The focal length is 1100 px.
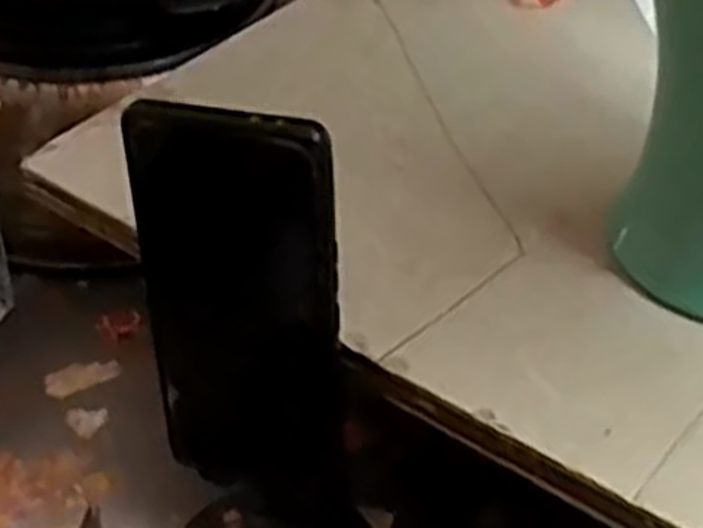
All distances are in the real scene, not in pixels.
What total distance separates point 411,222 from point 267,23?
0.194 meters

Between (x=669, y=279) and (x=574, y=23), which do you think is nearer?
(x=669, y=279)

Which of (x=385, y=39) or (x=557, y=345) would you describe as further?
(x=385, y=39)

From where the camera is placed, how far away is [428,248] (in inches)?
17.82

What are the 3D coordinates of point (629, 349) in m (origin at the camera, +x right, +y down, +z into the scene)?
(0.098, 0.030, 0.406)

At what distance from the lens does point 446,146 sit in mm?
507

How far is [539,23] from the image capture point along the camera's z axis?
1.973 feet

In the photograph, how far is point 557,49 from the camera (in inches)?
22.59

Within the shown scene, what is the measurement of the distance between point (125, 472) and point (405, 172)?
200mm

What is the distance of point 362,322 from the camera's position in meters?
0.417

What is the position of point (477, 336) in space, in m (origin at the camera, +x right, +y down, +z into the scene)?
(0.045, 0.026, 0.411)

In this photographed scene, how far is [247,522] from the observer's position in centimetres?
49.4

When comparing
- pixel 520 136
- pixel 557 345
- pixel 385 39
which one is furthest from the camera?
pixel 385 39

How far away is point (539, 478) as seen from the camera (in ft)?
1.238

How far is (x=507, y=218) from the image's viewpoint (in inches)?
18.42

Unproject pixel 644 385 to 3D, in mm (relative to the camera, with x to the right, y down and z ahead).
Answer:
(99, 41, 393)

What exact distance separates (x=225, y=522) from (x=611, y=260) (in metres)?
0.205

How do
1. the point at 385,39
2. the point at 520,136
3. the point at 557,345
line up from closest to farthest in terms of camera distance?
the point at 557,345, the point at 520,136, the point at 385,39

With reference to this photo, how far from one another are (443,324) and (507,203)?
0.270 ft

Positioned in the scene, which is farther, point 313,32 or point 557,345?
point 313,32

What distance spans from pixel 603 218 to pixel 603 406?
10.7 centimetres

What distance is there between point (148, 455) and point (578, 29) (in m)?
0.313

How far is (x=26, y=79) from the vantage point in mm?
613
